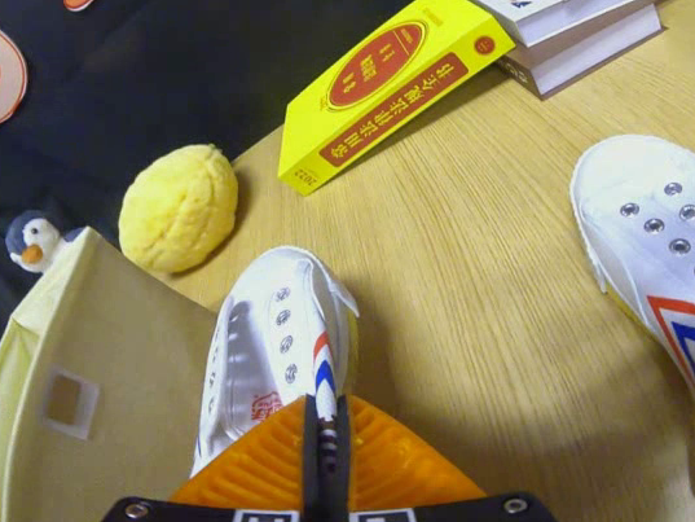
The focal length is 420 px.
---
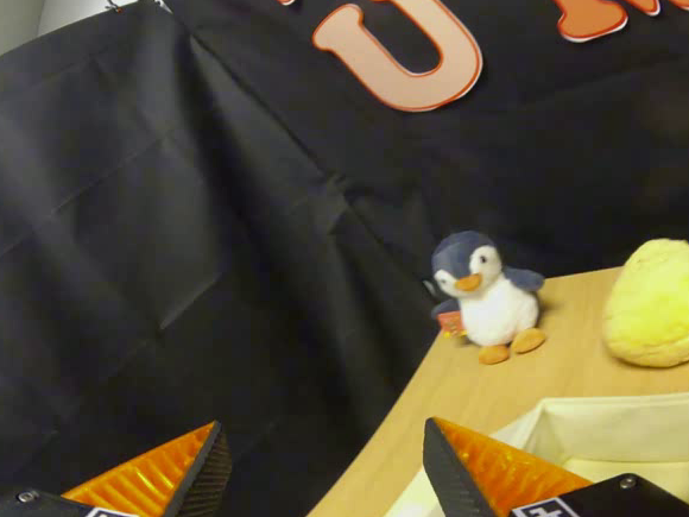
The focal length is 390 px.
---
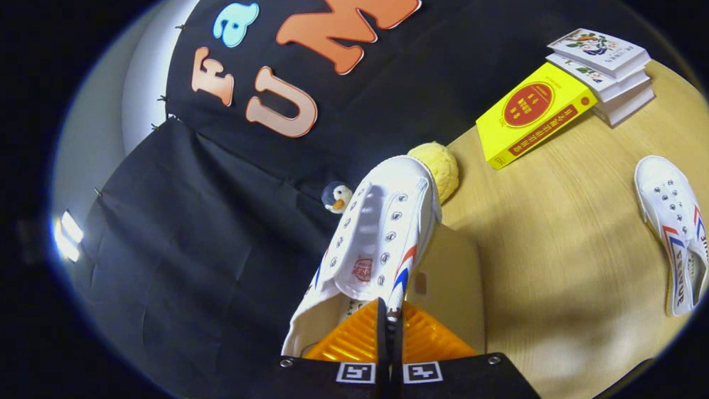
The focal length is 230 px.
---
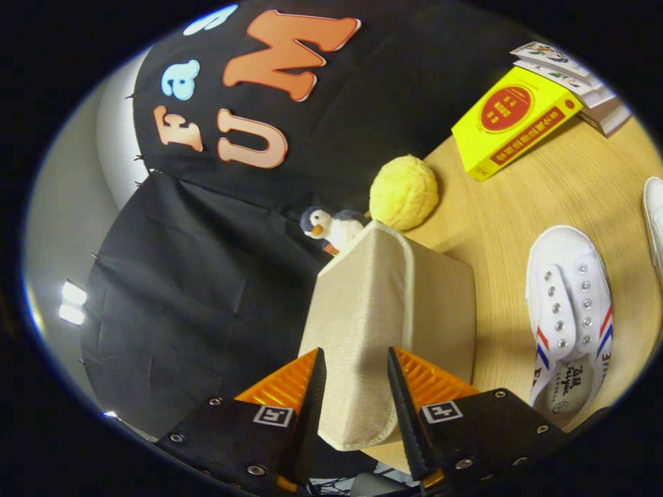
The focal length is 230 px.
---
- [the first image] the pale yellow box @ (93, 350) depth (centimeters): 20
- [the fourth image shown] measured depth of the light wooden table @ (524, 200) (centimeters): 21
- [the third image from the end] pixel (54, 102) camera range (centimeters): 64
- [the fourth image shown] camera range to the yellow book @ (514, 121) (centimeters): 18
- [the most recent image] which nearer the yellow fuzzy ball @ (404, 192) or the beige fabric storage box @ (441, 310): beige fabric storage box
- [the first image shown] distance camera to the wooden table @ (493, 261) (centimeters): 25
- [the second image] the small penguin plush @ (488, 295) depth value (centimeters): 51
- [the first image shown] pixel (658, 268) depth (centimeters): 14
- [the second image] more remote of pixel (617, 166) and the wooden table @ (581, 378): pixel (617, 166)
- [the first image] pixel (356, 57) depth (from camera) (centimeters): 41
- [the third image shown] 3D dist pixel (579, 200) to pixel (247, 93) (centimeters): 102
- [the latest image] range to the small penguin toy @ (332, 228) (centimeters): 62
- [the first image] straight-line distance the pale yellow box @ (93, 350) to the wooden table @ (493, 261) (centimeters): 24
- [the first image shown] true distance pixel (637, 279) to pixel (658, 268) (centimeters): 1
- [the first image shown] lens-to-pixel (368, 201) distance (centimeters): 35
